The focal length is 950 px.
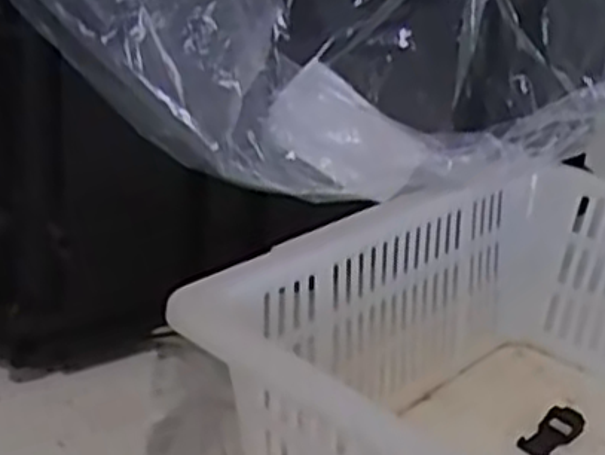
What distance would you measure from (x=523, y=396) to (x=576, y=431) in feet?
0.13

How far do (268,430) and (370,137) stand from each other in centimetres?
24.4

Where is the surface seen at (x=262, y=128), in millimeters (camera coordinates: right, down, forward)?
(-26, -65, 624)

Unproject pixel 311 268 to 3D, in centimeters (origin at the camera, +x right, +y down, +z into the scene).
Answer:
(0.5, 2.3, 53.2)

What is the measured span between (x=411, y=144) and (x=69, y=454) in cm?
29.2

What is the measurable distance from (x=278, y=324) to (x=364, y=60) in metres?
0.24

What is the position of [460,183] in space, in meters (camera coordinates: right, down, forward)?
(0.106, -0.029, 0.637)

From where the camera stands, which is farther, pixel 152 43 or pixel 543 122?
pixel 543 122

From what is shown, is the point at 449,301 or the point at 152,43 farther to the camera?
the point at 449,301

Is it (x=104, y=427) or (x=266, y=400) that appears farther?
(x=104, y=427)

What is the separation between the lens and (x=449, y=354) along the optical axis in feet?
2.20

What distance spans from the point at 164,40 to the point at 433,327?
10.42 inches

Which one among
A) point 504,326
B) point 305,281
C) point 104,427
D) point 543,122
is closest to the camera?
point 305,281

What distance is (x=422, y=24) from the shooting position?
691 mm

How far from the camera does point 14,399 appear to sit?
1.989 ft

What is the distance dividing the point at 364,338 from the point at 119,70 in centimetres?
21.9

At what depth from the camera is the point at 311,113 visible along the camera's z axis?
0.64 m

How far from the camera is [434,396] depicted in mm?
658

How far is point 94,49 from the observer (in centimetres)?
52.7

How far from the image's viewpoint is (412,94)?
688 mm

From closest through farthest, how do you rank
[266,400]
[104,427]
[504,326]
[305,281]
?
[266,400] → [305,281] → [104,427] → [504,326]

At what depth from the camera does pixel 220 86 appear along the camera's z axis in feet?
1.86

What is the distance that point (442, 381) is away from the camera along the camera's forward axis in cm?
66.5
